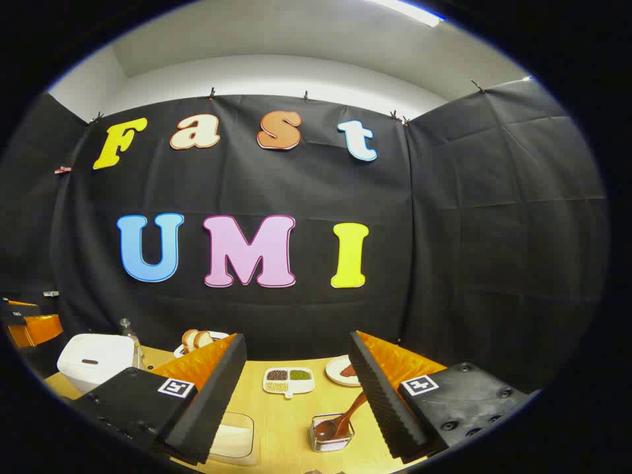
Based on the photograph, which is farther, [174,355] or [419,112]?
[419,112]

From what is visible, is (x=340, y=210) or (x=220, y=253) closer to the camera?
(x=220, y=253)

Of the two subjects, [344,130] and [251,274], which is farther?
[344,130]

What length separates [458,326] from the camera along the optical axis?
68.6 centimetres

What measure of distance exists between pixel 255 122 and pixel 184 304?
95.0 centimetres

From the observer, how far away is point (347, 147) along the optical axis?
0.954m

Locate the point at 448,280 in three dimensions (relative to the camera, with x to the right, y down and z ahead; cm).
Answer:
(60.4, 21.6, 79.8)

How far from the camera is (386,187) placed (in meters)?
1.008

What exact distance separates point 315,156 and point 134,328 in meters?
1.214

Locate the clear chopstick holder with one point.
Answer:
(332, 431)

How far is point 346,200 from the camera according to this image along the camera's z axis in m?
0.925

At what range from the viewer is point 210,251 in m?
0.732

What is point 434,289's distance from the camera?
856 mm

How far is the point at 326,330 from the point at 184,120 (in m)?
1.283

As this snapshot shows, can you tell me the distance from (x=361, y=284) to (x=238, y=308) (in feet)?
1.747

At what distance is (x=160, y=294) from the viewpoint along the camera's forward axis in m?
0.646

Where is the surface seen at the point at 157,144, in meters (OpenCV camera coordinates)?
(-0.694, -0.482, 0.652)

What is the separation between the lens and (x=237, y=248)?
76.3cm
